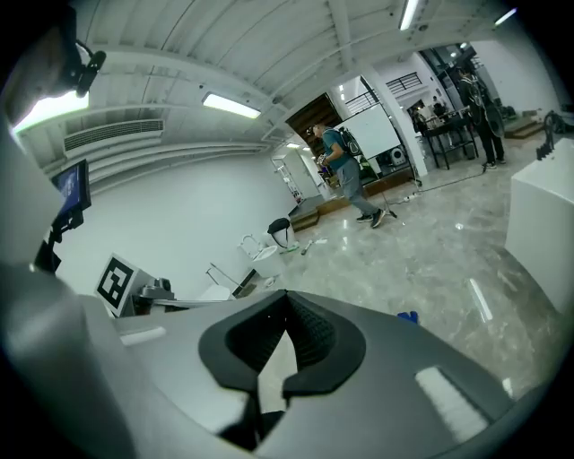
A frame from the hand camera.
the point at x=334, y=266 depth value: 5.1 feet
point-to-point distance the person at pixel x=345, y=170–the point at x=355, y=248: 3.4 feet
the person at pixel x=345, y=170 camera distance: 5.4 feet
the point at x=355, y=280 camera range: 3.9 feet
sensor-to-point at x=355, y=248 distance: 5.3 feet
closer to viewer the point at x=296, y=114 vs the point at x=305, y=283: the point at x=305, y=283
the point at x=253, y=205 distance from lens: 10.5 feet
